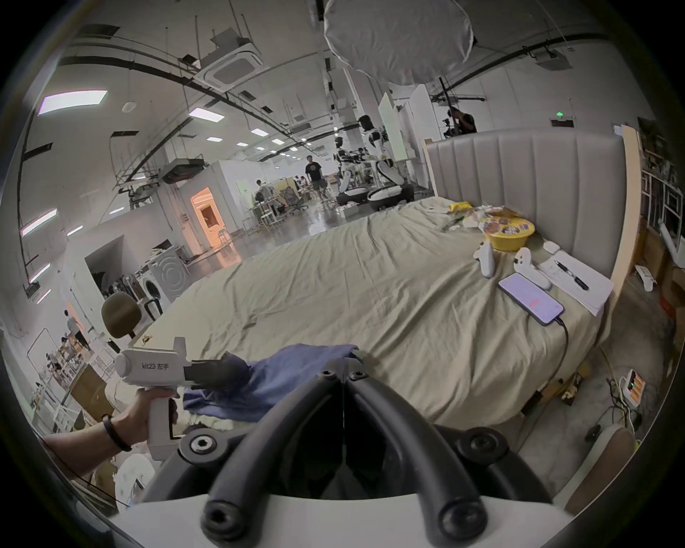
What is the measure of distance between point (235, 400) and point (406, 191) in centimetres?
308.7

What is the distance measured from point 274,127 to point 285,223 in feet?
14.374

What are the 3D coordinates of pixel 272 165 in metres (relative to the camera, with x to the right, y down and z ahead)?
(-2.666, -4.134, 6.714)

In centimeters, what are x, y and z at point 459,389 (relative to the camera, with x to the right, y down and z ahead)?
(17.4, 17.1, 23.7)

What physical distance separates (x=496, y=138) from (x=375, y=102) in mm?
6033

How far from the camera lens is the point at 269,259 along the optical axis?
1089mm

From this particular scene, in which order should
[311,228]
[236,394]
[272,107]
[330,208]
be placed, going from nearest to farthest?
1. [236,394]
2. [311,228]
3. [330,208]
4. [272,107]

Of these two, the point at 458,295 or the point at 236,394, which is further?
the point at 458,295

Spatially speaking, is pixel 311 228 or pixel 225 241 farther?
pixel 225 241

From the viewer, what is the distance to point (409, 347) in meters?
0.342

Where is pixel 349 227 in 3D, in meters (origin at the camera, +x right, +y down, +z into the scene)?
(0.036, -0.260, 1.115)

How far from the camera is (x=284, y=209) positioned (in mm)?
6315

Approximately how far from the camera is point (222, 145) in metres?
5.872

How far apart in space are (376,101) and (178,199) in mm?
7791

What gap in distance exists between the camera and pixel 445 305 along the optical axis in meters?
0.396

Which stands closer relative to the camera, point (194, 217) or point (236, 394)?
point (236, 394)

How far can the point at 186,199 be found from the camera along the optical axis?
6.006 m

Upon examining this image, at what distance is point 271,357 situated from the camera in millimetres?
388

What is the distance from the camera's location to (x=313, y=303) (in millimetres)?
569

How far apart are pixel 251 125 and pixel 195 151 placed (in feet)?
7.750

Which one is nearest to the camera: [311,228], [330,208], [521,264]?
[521,264]

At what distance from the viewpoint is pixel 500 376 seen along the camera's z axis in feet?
0.722

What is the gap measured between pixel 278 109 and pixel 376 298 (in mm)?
8961
